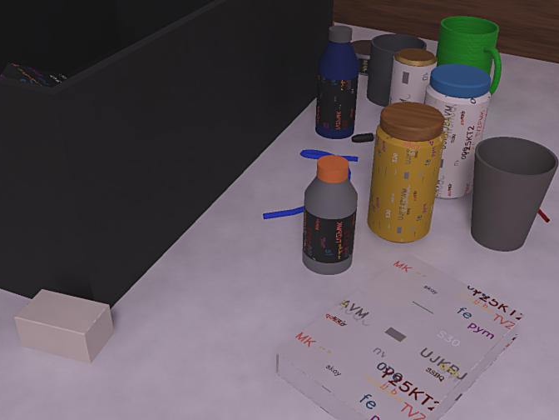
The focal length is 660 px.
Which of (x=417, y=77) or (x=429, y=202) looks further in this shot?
(x=417, y=77)

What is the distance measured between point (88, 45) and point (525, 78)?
0.731 m

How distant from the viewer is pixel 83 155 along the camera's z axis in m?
0.529

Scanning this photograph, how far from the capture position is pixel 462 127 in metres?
0.717

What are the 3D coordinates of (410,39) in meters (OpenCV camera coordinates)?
(0.201, -0.261, 1.002)

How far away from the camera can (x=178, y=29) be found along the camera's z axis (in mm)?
612

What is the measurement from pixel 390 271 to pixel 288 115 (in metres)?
0.367

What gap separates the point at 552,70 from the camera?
3.695 feet

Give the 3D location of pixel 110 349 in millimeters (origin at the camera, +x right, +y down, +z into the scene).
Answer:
(-145, 120, 575)

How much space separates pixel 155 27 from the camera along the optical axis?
3.710 feet

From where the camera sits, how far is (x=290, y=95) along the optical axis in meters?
0.914

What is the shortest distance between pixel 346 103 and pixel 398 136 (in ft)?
0.826

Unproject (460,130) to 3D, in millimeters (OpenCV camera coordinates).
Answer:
(200, -88, 720)

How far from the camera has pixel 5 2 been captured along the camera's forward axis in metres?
0.925

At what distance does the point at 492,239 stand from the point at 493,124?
1.034ft

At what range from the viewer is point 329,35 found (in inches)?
33.22

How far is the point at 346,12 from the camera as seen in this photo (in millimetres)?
1299

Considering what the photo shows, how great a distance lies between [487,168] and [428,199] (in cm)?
6.8

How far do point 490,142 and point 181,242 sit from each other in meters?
0.345
